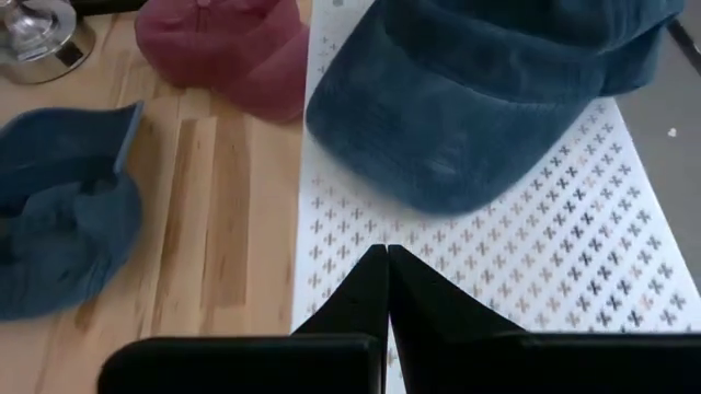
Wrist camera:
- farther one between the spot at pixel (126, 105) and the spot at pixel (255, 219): spot at pixel (126, 105)
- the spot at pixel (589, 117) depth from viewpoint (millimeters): 232
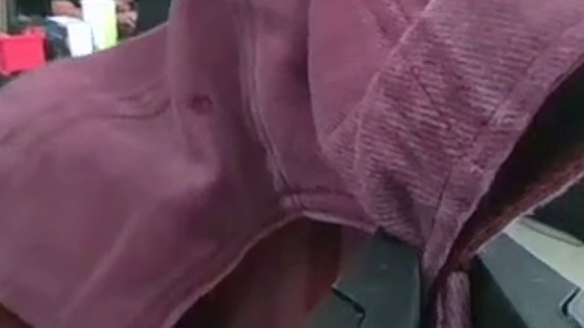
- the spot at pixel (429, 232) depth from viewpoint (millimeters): 89
